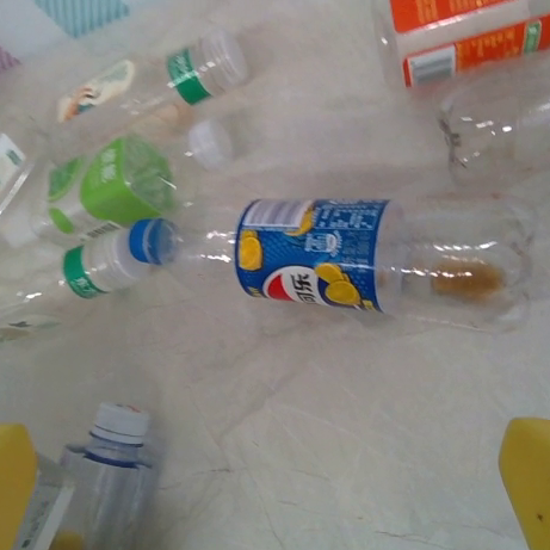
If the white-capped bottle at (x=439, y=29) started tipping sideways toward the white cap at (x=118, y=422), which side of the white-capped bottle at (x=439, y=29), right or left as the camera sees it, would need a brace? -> left
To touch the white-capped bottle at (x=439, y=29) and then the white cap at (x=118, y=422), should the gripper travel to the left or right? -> left
